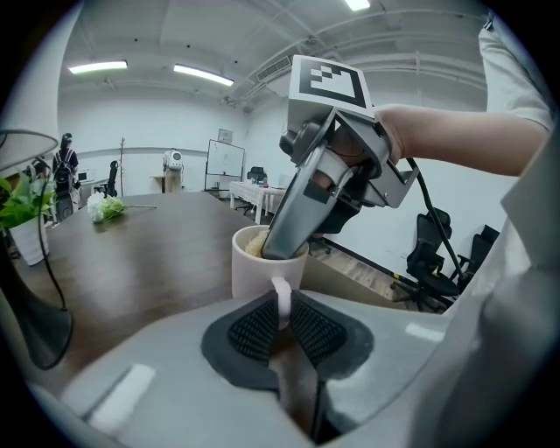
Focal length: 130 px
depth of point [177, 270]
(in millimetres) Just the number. 180
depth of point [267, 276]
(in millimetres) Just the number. 112
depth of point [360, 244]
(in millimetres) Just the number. 1877
